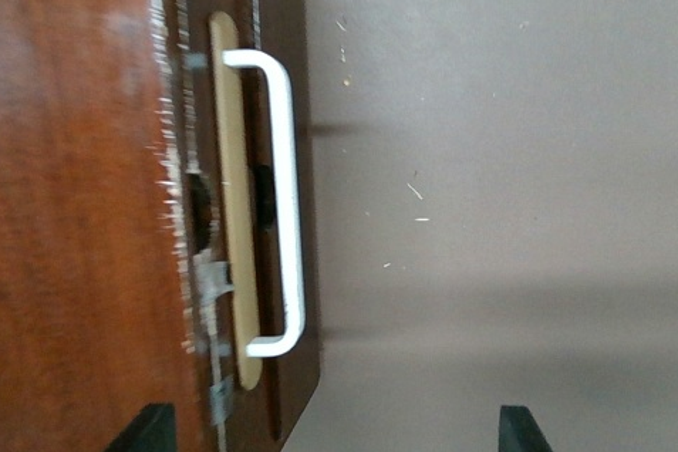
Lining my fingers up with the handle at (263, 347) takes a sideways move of 5.0 cm to the left.
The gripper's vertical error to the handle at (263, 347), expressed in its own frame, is 2.5 cm down.
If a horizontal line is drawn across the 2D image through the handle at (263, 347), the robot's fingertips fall below it.
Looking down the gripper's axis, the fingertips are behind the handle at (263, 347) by 13.6 cm.
